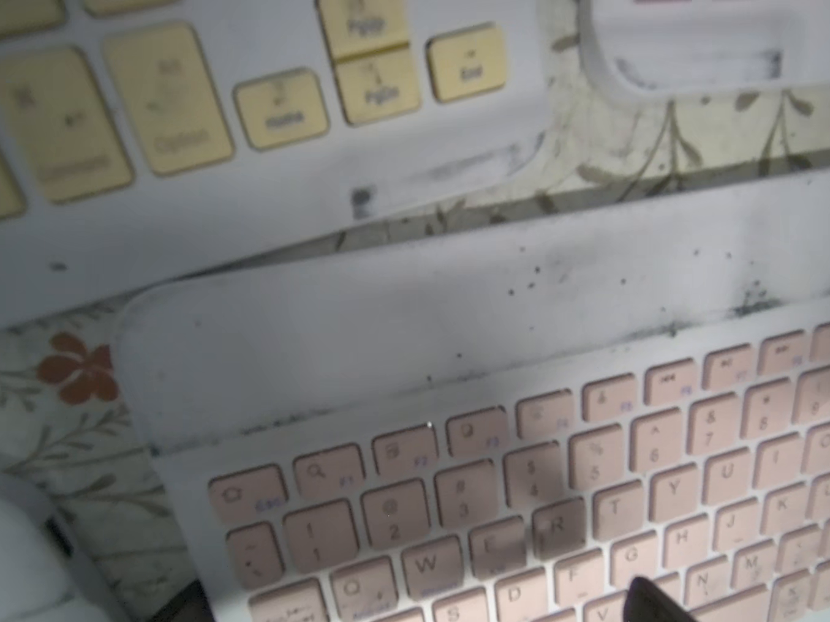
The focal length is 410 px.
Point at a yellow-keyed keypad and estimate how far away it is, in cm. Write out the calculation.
Position in the image: (44, 85)
Edges: (18, 142), (102, 104)
Apparent span = √((102 - 18)² + (142 - 104)²) = 92 px
True span ≈ 1.4 cm
Distance from the camera = focal length × true span / apparent span = 410 × 1.4 / 92 = 6.2 cm
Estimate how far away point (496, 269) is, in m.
0.085
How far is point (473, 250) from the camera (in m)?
0.083
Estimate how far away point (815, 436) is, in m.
0.114
